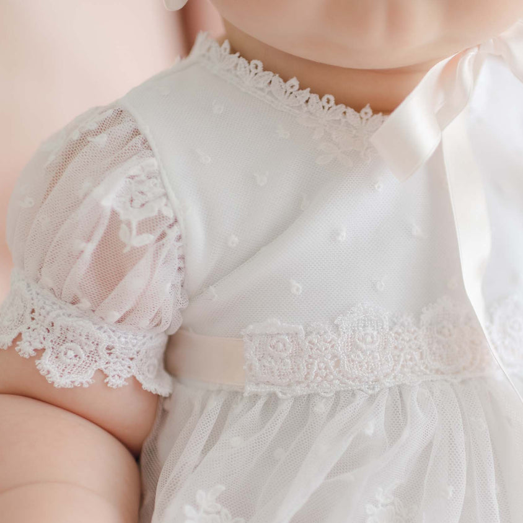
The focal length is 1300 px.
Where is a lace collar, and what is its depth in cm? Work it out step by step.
Location: (289, 94)
Edge pixels: (193, 46), (370, 135)
Span in pixels = sqrt((370 - 193)**2 + (135 - 46)**2) = 198 px
Physical span ~ 7.8 cm
Distance from the camera = focal length * physical span / span in pixels = 1300 * 7.8 / 198 = 51.2 cm
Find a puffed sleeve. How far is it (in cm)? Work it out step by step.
Location: (93, 258)
Edge pixels: (90, 381), (93, 109)
Span in pixels = sqrt((93 - 90)**2 + (381 - 109)**2) = 272 px
Physical span ~ 10.4 cm
Distance from the camera = focal length * physical span / span in pixels = 1300 * 10.4 / 272 = 49.7 cm
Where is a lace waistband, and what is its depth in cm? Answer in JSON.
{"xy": [373, 349], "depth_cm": 51.0}
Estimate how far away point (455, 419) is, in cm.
51.0
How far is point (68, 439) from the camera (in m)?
0.495
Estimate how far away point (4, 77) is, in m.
0.626
